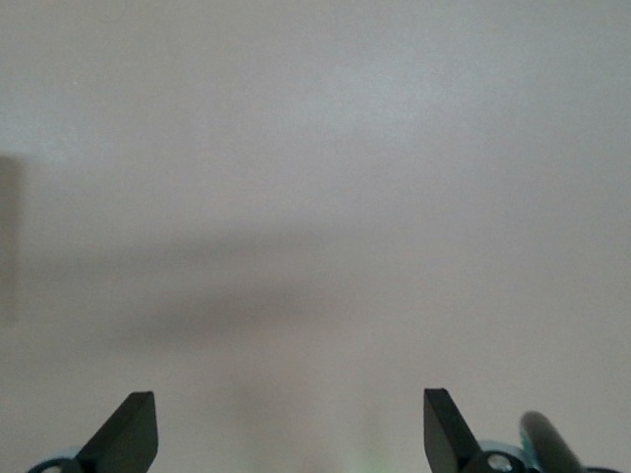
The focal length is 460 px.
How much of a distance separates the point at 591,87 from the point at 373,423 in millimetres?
577

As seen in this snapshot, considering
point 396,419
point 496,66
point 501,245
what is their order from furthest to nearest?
point 396,419
point 501,245
point 496,66

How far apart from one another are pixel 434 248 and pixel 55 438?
658 millimetres

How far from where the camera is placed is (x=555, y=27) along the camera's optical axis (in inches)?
23.41

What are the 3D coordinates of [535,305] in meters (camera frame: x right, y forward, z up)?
(0.323, 0.663, -0.102)

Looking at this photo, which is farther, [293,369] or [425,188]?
[293,369]

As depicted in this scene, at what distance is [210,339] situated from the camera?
2.244 feet

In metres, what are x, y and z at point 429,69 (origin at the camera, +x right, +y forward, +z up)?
(0.154, 0.608, 0.226)

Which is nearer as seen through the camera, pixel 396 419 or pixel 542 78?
pixel 542 78

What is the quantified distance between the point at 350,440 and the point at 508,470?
0.664m

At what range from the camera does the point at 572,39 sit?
1.958ft

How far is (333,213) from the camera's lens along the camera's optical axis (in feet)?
2.120

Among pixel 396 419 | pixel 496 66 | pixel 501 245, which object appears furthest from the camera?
pixel 396 419

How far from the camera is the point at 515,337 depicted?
2.205ft

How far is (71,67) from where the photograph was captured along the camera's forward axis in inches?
24.34

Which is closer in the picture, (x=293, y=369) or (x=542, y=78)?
(x=542, y=78)

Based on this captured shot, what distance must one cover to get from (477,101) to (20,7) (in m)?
0.630

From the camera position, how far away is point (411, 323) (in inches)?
26.47

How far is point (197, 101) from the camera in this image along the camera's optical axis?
62.3 cm

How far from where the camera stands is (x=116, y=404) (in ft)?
2.313

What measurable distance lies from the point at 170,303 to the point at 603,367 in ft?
2.152

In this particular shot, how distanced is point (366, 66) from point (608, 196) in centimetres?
38.7

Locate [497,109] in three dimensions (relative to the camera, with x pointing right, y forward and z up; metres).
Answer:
(0.249, 0.615, 0.174)
